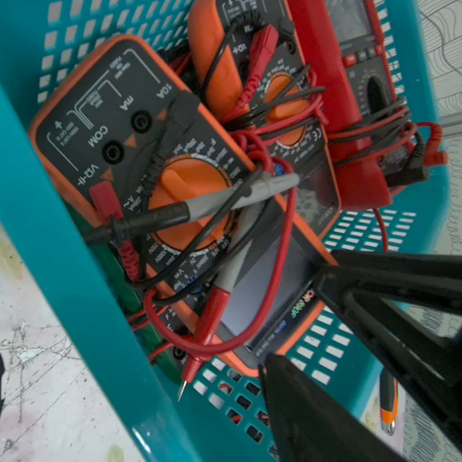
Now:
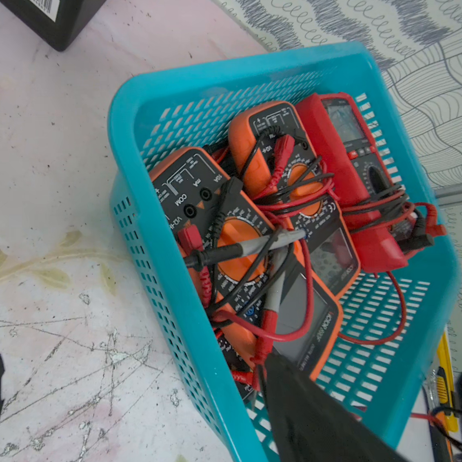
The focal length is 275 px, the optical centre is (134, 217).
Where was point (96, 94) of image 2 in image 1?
out of view
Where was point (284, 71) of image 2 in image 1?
out of view
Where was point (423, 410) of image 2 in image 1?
hidden
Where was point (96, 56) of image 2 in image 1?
out of view
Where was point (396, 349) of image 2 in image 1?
hidden
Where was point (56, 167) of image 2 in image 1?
out of view
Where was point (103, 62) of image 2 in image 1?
out of view
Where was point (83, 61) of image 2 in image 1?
out of view
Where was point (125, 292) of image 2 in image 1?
hidden
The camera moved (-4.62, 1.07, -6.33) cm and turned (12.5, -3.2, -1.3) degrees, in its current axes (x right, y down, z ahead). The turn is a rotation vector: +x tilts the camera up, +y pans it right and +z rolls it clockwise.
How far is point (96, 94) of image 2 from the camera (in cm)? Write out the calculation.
Same point in image 1: out of view, so can't triangulate
Estimated depth ≈ 25.4 cm
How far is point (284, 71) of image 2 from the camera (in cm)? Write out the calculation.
Same point in image 1: out of view, so can't triangulate
Estimated depth ≈ 21.8 cm
